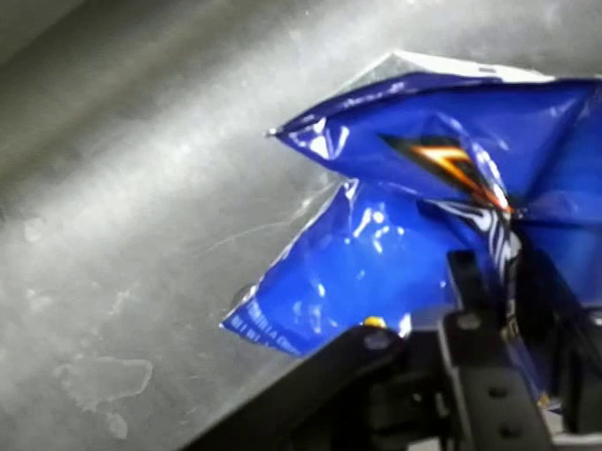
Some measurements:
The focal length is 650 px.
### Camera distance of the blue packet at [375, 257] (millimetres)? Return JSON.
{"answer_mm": 174}

